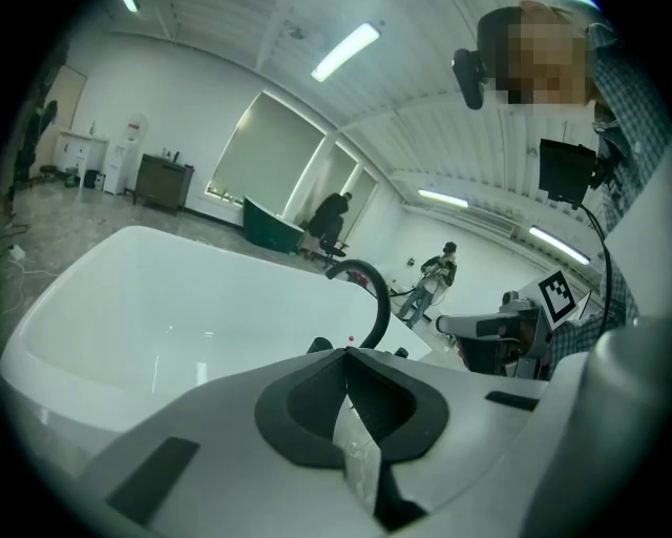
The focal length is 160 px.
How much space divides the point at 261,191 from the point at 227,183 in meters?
0.70

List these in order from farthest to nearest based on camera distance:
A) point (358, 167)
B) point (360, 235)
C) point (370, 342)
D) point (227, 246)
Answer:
point (360, 235) > point (358, 167) > point (227, 246) > point (370, 342)

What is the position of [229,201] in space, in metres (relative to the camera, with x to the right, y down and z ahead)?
(-2.112, -1.269, 2.530)

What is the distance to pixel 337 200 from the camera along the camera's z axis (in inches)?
122.16

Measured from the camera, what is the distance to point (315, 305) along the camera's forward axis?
1068mm

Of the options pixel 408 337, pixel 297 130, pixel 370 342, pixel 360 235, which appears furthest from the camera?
pixel 360 235

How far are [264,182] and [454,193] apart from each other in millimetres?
4109

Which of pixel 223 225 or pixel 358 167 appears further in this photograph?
pixel 358 167

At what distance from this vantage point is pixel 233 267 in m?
0.68

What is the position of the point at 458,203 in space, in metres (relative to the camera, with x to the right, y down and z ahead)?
(2.404, -1.323, 2.686)

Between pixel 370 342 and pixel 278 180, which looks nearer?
pixel 370 342

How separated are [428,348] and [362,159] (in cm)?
413.4

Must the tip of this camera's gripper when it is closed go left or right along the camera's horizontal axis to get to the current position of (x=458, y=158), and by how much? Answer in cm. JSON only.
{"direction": "right", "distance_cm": 195.4}

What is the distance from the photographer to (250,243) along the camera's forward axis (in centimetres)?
254.2

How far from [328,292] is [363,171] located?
12.360ft

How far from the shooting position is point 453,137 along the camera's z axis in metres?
1.64

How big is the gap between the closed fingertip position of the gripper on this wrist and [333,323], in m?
1.18

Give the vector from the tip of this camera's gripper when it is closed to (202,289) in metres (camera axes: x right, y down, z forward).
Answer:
(-0.660, 0.048, 0.497)

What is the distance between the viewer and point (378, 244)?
4966 mm

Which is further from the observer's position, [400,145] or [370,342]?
[400,145]

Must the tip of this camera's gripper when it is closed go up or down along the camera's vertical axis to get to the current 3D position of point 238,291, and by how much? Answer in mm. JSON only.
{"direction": "down", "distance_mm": 70}

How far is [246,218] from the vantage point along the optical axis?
2.37m

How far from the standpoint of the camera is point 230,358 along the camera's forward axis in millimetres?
653

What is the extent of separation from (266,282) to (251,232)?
2.13 meters

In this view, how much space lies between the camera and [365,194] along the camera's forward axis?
4.08 meters

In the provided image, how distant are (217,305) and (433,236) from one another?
15.927 feet

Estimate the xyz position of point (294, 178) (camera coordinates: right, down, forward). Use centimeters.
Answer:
(-98.6, -192.4, 306.5)
